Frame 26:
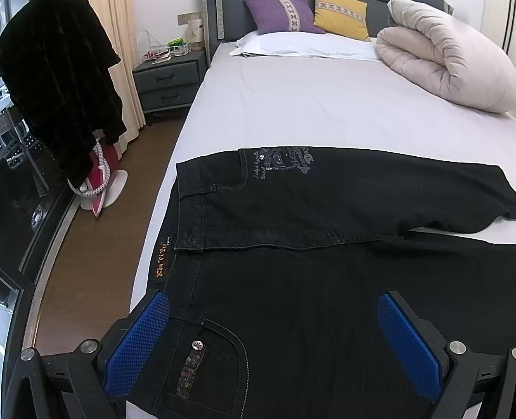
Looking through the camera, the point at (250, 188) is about 490 mm away.
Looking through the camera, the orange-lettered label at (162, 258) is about 388 mm away.
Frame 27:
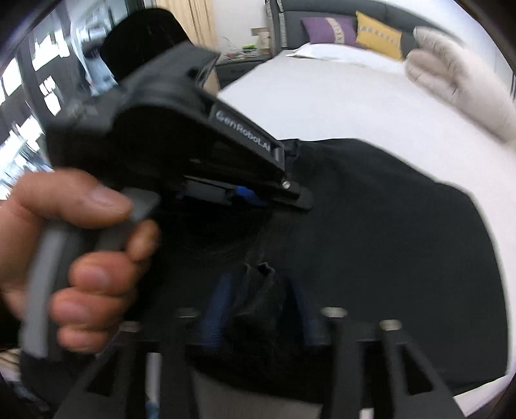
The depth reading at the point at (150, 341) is 66 mm.
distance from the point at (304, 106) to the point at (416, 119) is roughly 321 mm
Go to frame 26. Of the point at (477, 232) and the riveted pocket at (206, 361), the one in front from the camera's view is the riveted pocket at (206, 361).
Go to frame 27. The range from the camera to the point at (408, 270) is 143 mm.
